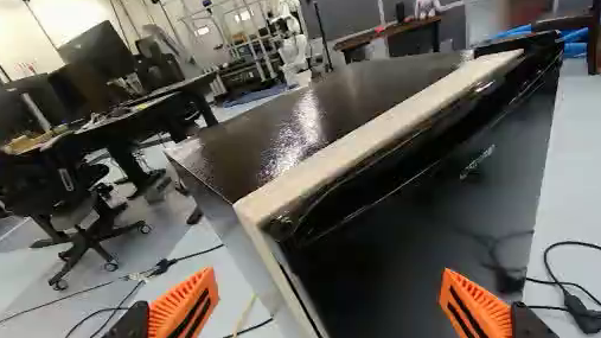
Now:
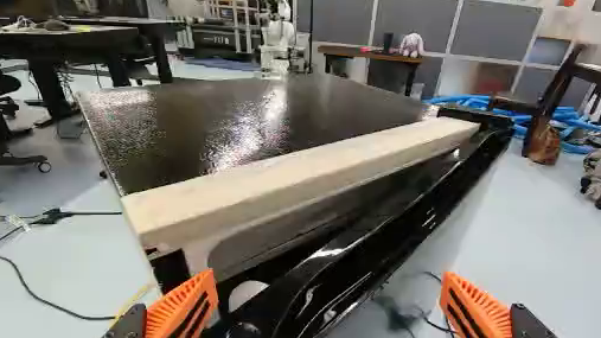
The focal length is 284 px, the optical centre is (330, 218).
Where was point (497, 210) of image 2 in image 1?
[576, 142]
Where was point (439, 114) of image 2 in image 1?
[475, 56]
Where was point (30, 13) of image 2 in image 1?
[97, 109]
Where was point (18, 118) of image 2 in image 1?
[113, 196]
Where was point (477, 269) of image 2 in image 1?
[570, 212]
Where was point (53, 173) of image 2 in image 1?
[153, 232]
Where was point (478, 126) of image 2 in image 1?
[520, 52]
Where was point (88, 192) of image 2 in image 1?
[183, 239]
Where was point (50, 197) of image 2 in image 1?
[156, 251]
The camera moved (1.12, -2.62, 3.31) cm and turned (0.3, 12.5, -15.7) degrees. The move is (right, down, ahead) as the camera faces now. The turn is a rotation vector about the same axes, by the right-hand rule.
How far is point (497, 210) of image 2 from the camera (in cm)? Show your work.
Same point in image 1: (576, 142)
Lens distortion: small
With the camera's turn undone = (576, 142) rotated by (-0.3, -12.5, 15.7) degrees = (493, 206)
Shift in x = 493 − 497 = -4 px, too small to triangulate
Depth ≈ 182.5 cm
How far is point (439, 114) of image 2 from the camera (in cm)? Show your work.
Same point in image 1: (475, 56)
Lens distortion: small
With the camera's turn undone = (475, 56) rotated by (-0.3, -12.5, 15.7) degrees = (437, 106)
Shift in y = 106 − 114 = -8 px, too small to triangulate
Depth ≈ 42.7 cm
